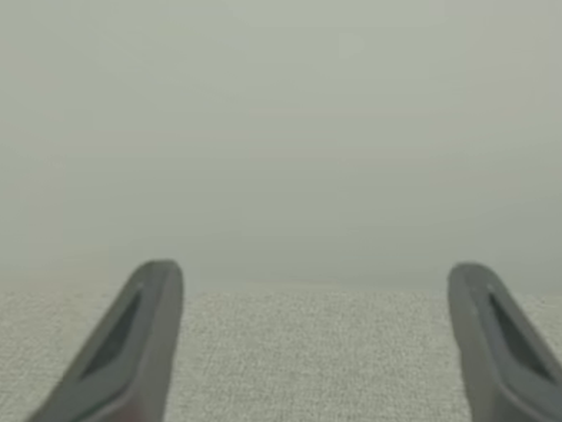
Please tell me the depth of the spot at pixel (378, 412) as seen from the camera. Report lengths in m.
The camera is 0.32m from the spot at pixel (378, 412).
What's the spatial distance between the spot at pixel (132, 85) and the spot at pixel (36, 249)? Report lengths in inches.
About 9in apart.
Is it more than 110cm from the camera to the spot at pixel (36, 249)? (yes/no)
No
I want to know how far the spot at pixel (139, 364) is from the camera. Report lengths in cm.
It's roughly 8cm from the lens.
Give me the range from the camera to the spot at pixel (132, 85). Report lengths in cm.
About 72cm.
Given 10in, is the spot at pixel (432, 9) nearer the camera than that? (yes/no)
No
